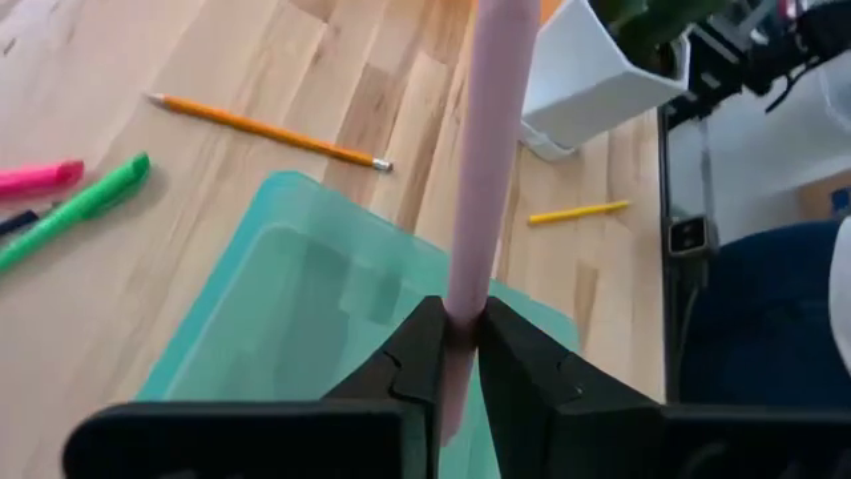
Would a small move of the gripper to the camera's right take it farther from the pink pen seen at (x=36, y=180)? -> yes
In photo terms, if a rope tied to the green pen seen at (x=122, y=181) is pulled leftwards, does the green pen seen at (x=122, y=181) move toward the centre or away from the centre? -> away from the centre
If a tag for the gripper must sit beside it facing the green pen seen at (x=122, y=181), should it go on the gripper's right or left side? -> left
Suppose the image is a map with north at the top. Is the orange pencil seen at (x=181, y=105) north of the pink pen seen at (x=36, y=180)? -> yes
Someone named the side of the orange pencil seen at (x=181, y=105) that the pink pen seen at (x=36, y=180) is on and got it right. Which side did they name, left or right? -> left
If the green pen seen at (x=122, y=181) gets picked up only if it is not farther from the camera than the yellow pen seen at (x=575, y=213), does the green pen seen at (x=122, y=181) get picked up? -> yes
